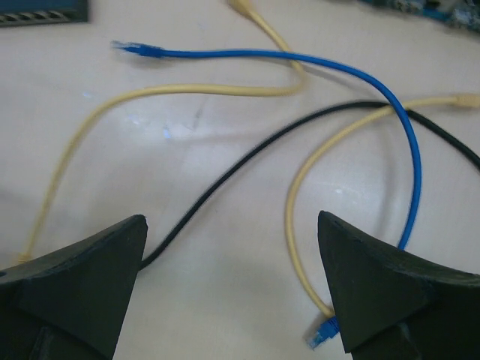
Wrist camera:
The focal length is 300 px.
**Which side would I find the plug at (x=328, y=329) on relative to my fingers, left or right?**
The answer is right.

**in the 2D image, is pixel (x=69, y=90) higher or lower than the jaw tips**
Pixel (x=69, y=90) is higher in the 2D image.

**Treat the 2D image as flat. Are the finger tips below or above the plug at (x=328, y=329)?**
In the 2D image, the finger tips are above the plug at (x=328, y=329).

